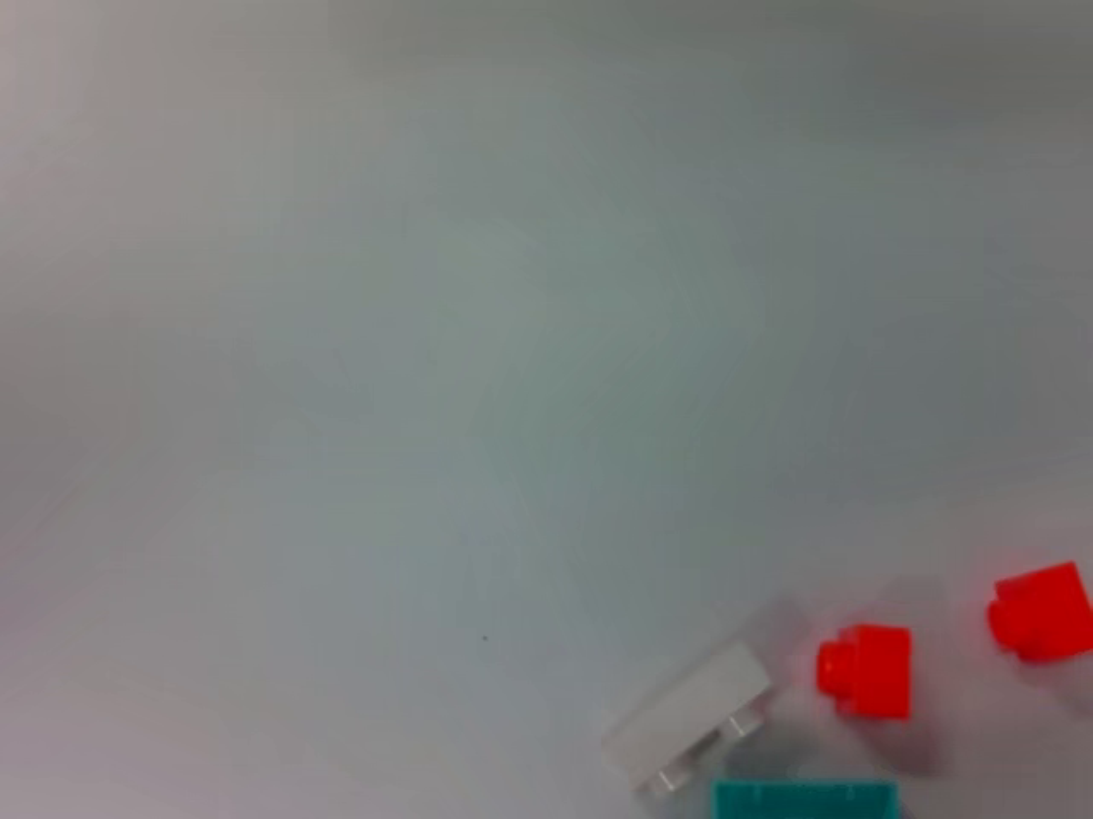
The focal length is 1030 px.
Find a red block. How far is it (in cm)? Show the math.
Location: (863, 666)
Edge pixels: (816, 670), (909, 672)
Apparent size = √((909 - 816)² + (672 - 670)²) = 93 px
True size ≈ 1.6 cm
Distance = focal length × true size / apparent size = 1030 × 1.6 / 93 = 17.7 cm
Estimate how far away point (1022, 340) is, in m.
0.212
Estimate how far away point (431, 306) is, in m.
0.217
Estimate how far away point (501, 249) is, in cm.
22.0
